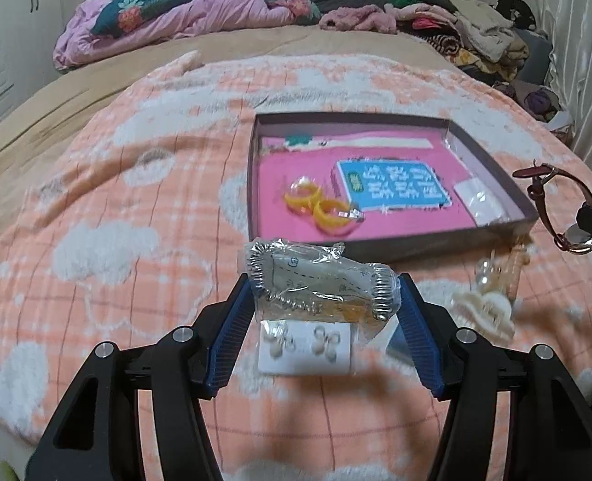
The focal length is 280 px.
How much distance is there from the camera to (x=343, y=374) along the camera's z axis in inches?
7.33

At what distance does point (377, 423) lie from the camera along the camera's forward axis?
0.531ft

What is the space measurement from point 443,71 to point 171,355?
0.942m

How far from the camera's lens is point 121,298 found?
0.211 meters

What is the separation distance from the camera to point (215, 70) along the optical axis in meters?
0.609

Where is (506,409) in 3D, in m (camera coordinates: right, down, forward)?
(0.162, 0.145, 0.150)

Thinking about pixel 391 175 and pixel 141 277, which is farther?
pixel 391 175

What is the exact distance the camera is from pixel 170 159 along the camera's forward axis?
33.3 cm

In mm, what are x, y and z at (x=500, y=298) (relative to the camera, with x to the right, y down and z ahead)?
(163, 52, 184)

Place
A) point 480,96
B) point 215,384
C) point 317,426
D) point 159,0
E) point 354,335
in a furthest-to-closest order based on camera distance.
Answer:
point 159,0
point 480,96
point 354,335
point 317,426
point 215,384

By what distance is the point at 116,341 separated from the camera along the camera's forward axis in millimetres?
191

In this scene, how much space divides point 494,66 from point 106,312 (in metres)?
2.061

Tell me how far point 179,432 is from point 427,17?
1.860 metres

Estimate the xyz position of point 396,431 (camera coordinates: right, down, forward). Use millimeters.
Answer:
(65, 136, 157)

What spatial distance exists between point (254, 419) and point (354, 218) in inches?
7.74

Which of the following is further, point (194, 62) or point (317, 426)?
point (194, 62)

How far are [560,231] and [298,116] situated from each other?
0.398 meters

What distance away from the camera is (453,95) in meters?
0.559

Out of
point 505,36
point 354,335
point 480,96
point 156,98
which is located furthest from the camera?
point 505,36

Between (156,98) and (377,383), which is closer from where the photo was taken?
(377,383)

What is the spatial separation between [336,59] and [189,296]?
0.736m

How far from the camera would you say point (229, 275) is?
0.761 feet

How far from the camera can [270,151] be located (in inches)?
13.74
